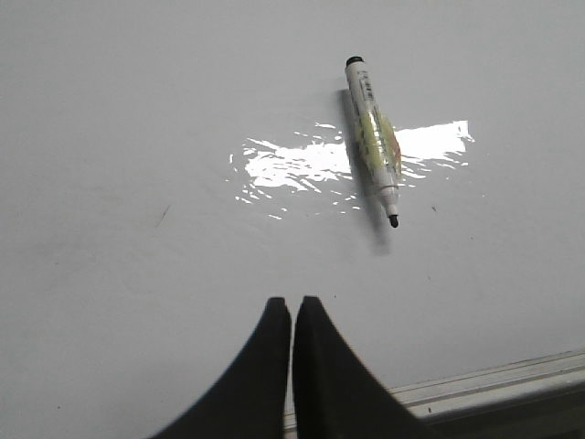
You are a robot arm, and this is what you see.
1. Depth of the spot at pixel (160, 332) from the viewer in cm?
24.3
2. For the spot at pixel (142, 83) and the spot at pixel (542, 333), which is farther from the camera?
spot at pixel (142, 83)
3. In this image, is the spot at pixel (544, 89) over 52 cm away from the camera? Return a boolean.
False
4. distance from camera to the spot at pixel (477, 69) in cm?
33.2
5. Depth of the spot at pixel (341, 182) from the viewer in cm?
28.8
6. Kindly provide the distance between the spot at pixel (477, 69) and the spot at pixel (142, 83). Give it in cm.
23.8
